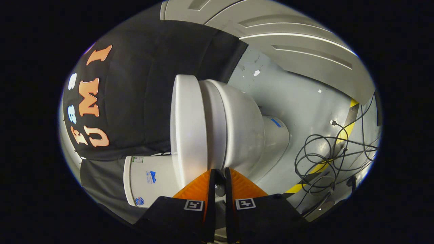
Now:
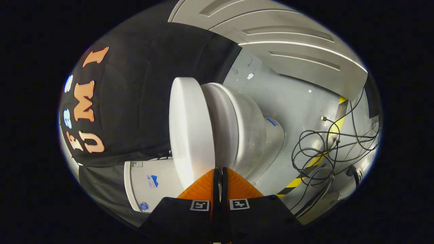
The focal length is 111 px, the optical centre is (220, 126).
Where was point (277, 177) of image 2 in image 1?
[278, 181]
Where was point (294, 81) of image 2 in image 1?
[302, 79]
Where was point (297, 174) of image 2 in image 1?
[299, 179]
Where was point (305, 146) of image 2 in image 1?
[310, 151]
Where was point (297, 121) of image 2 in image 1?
[304, 123]
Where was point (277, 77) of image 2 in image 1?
[284, 75]
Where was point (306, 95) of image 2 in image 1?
[315, 95]
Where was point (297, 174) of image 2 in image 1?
[298, 180]
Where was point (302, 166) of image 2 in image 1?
[305, 172]
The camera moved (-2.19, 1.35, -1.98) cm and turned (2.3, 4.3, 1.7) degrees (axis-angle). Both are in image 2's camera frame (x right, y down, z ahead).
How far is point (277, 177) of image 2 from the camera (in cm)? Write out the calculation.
In image 1: (278, 181)
Lens distortion: too large to triangulate
Estimated depth ≈ 31.9 cm
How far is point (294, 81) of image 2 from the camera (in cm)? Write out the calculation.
In image 1: (302, 79)
Lens distortion: too large to triangulate
Estimated depth ≈ 27.2 cm
